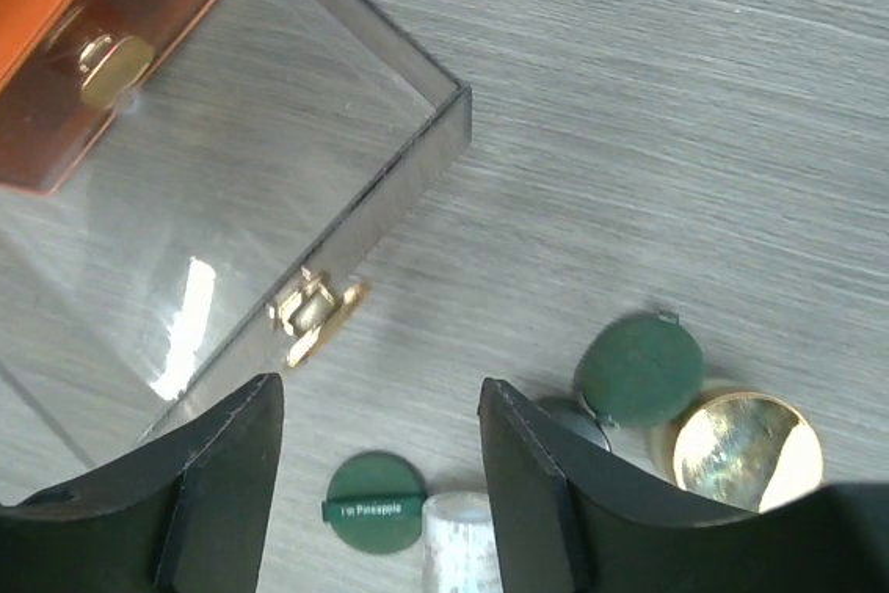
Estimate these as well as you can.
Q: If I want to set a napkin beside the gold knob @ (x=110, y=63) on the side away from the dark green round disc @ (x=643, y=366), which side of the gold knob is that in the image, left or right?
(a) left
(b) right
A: (a) left
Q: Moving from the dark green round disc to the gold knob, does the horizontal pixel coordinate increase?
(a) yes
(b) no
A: (b) no
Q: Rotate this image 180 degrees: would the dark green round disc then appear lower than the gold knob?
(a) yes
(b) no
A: (b) no
